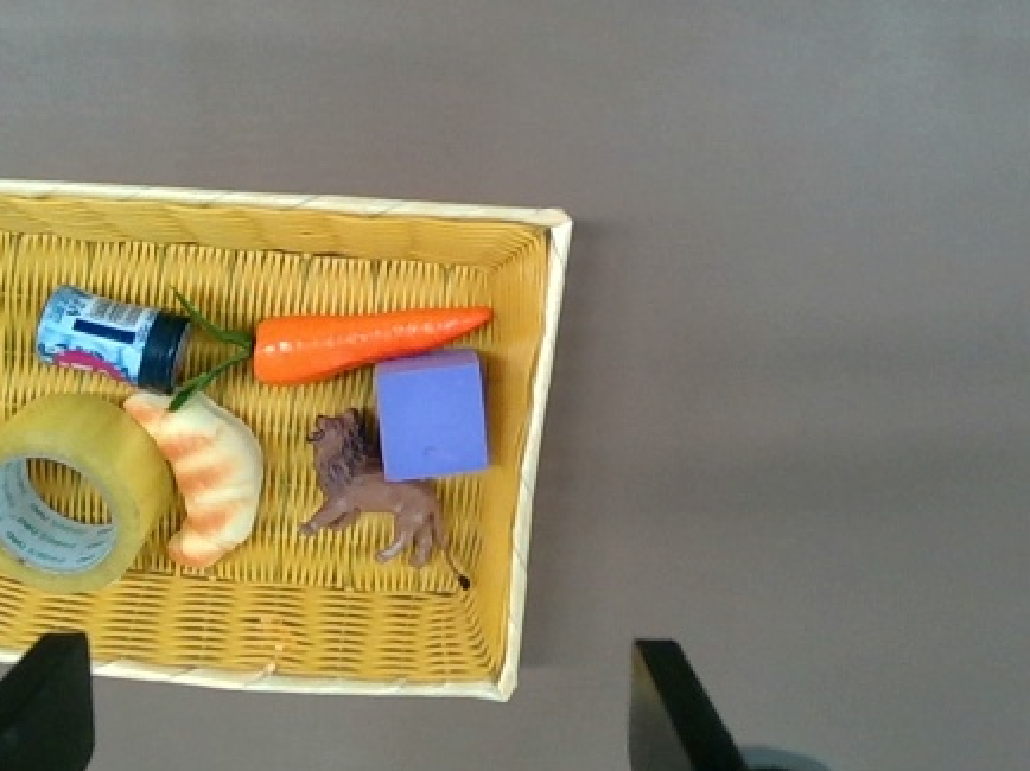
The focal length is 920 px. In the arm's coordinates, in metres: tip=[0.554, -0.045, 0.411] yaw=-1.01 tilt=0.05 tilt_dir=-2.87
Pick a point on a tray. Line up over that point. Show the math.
Tray: at (207, 202)
Going straight down, the gripper lands at: (415, 319)
Gap right in the picture ≈ -0.109 m
Gap up in the picture ≈ 0.071 m
Picture right, in the arm's axes = (cos(yaw), sin(yaw)) = (cos(-1.01), sin(-1.01)) = (0.532, -0.847)
Picture up, in the arm's axes = (-sin(yaw), cos(yaw)) = (0.847, 0.532)
Move = gap right · picture right + gap up · picture up = -0.109 · (0.532, -0.847) + 0.071 · (0.847, 0.532) = (0.002, 0.130) m
New position = tip + move = (0.554, -0.045) + (0.002, 0.130) = (0.556, 0.085) m
Distance to move = √(0.002² + 0.130²) = 0.130 m
Lined up to begin with (within 0.02 m)? 0.130 ≥ 0.02, so no
